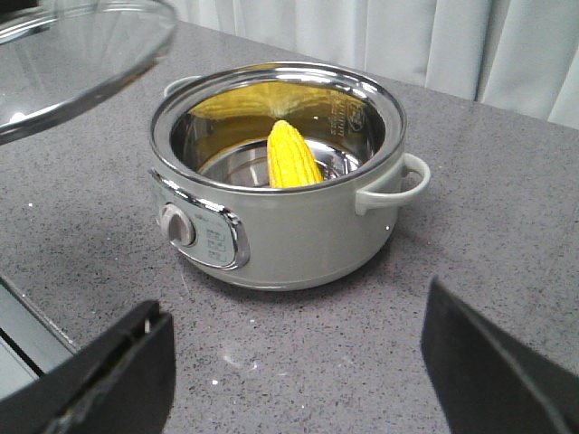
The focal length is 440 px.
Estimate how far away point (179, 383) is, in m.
0.361
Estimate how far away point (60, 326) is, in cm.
40.7
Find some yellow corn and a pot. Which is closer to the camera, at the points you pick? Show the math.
Yellow corn: pixel (291, 156), depth ≈ 43.7 cm
Pot: pixel (289, 235), depth ≈ 35.5 cm
Compare the depths: 35.5 < 43.7
Closer to the camera: pot
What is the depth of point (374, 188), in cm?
35.5
